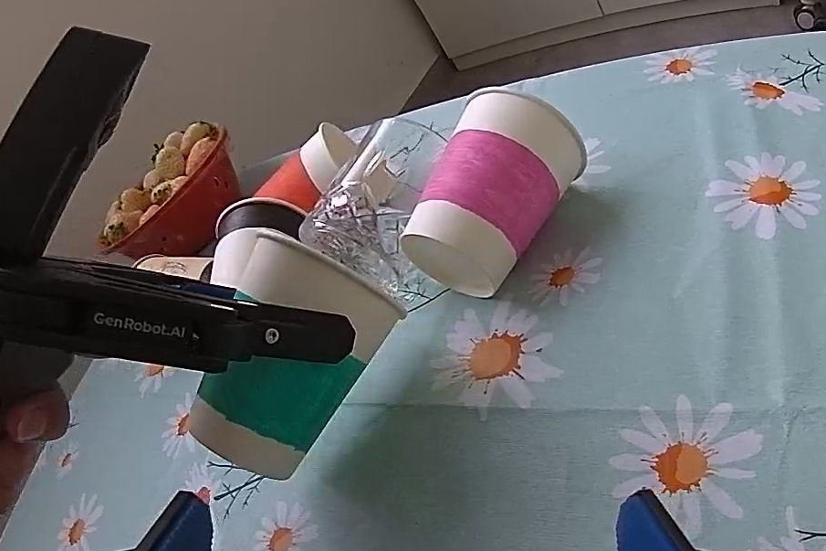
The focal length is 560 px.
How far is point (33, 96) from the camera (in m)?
0.130
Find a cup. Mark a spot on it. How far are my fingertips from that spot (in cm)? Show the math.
Where the fingertips would meet: at (413, 506), depth ~ 12.9 cm
Cup: at (514, 154), depth ~ 25.2 cm
Ahead = object depth - fingertip depth = 25.2 - 12.9 = 12.3 cm
Right of the fingertips ~ 4.9 cm
Down from the fingertips ~ -13.0 cm
Straight-line distance = sqrt(ahead**2 + right**2 + down**2) = sqrt(12.3**2 + 4.9**2 + (-13.0)**2) = 18.6 cm
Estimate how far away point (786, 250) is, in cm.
20.3
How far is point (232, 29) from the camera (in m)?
0.971
